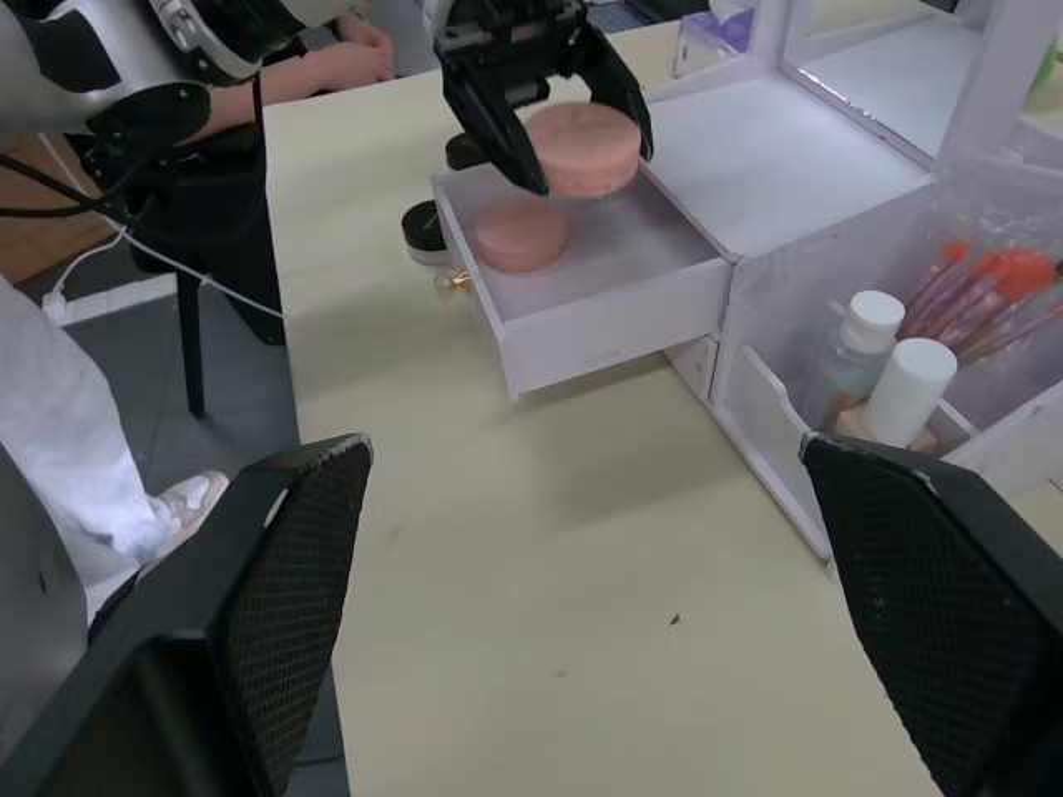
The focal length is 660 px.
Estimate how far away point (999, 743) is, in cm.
6.3
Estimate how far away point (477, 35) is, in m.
0.293
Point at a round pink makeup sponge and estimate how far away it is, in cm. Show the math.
Pixel: (585, 141)
Edges: (535, 149), (638, 149)
Span in the image = 638 − 535 = 103 px
Real span ≈ 4.6 cm
Distance from the camera = focal length × real span / span in the image = 660 × 4.6 / 103 = 29.5 cm
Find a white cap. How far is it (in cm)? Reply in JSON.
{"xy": [920, 369], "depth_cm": 25.5}
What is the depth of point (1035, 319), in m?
0.316
